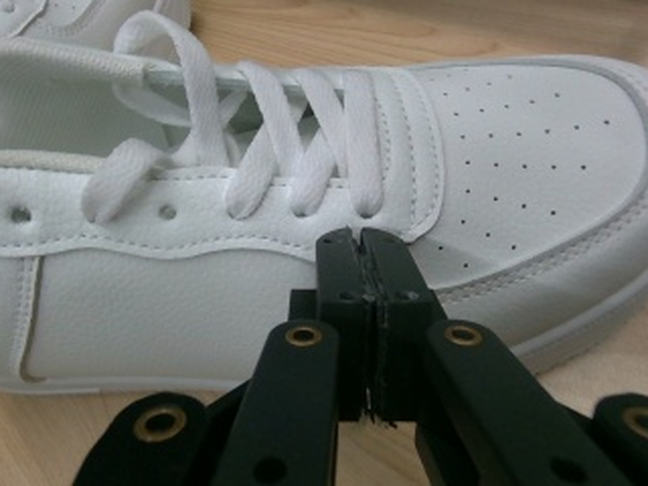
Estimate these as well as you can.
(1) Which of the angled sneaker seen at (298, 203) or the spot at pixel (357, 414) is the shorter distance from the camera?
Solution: the spot at pixel (357, 414)
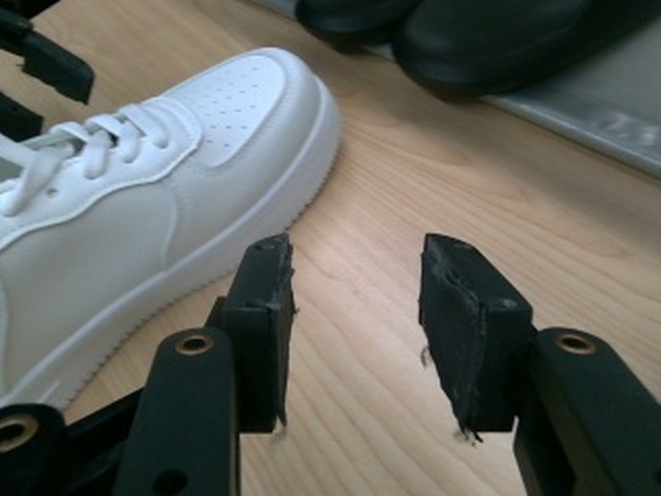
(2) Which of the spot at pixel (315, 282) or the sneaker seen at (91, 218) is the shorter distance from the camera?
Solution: the sneaker seen at (91, 218)
